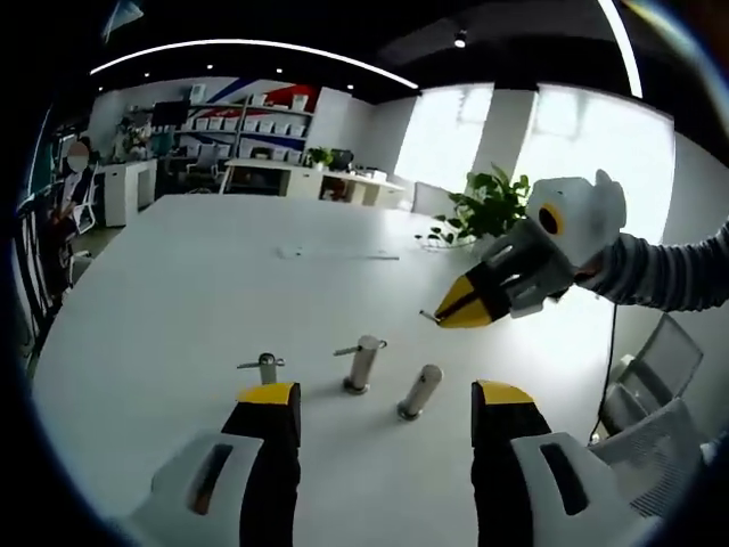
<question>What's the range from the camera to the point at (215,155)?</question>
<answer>Approximately 334.3 cm</answer>
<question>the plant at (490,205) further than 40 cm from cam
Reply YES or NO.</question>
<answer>YES</answer>
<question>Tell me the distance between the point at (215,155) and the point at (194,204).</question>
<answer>Approximately 423.1 cm</answer>
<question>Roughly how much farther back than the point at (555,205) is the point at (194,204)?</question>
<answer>Approximately 47.7 cm</answer>
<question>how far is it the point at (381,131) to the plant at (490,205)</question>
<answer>Approximately 485.6 cm</answer>
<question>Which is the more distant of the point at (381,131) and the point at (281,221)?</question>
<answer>The point at (381,131)</answer>
